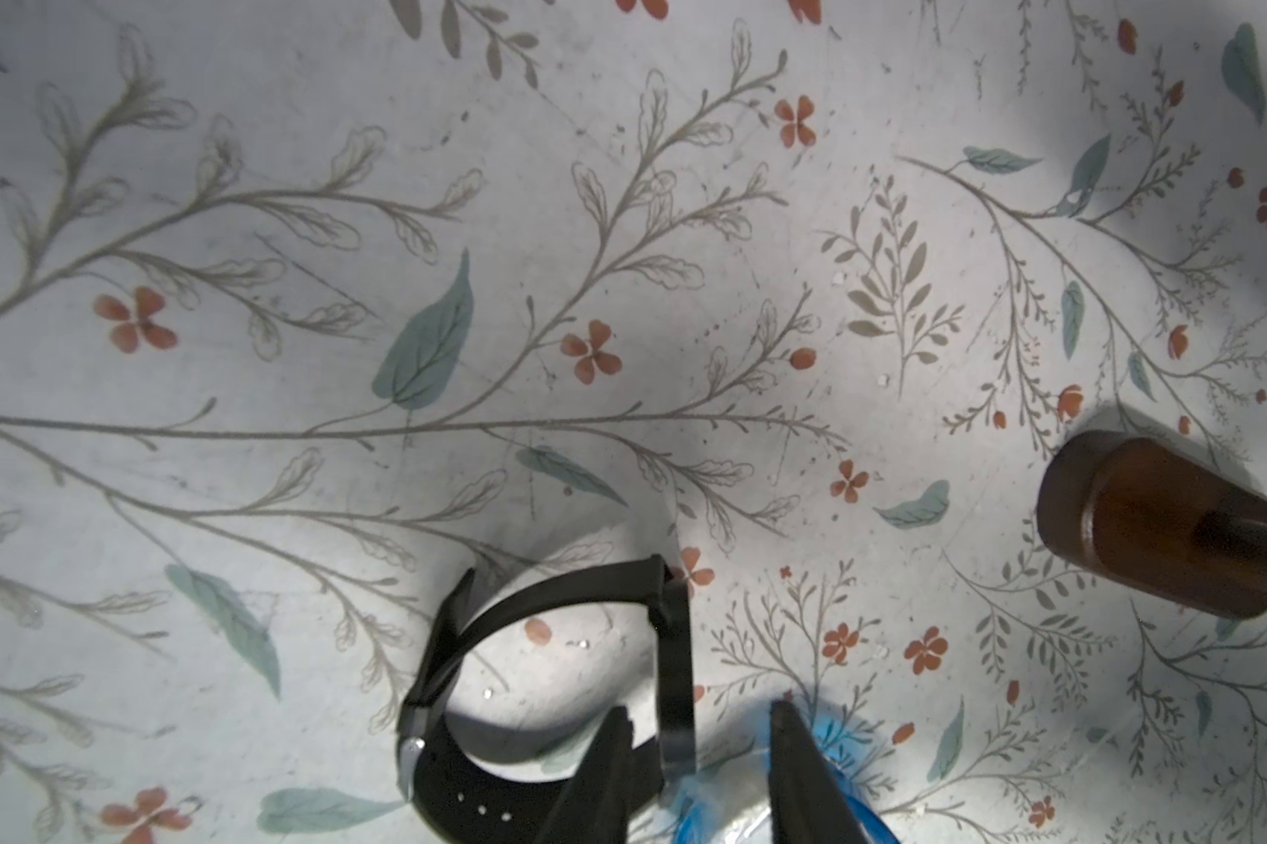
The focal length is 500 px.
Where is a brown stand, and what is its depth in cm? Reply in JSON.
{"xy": [1142, 517], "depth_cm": 16.3}
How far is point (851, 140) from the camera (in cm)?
13.1
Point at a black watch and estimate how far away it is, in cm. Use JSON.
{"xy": [485, 812], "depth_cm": 12.0}
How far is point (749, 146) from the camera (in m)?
0.12
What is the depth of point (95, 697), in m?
0.10
